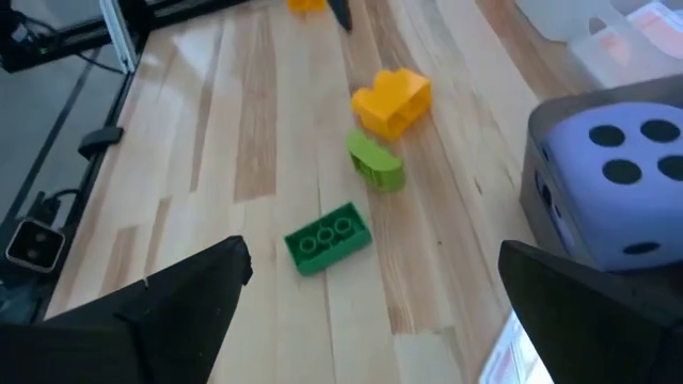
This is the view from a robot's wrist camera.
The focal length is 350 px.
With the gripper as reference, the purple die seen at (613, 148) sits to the right.
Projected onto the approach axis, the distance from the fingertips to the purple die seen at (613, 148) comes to 0.10 metres.
